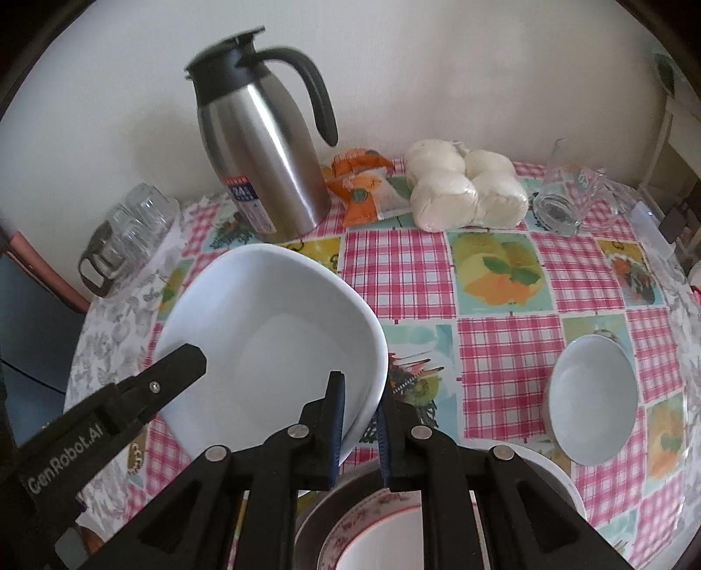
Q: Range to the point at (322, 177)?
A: 336 mm
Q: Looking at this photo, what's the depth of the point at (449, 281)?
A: 278 mm
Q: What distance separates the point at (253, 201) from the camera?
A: 289 mm
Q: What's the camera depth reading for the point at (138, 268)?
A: 397 mm
